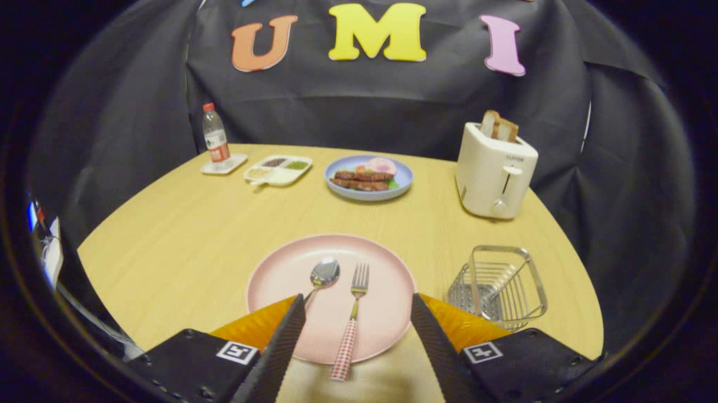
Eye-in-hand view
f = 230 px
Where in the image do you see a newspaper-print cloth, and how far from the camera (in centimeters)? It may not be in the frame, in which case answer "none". none
How much distance lies between the surface at (303, 52) and the counter at (192, 235), point to point? It may not be in the frame, in which case answer "none". approx. 77.3cm
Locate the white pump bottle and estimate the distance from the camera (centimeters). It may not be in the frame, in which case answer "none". none
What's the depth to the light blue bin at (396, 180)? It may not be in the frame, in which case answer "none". none
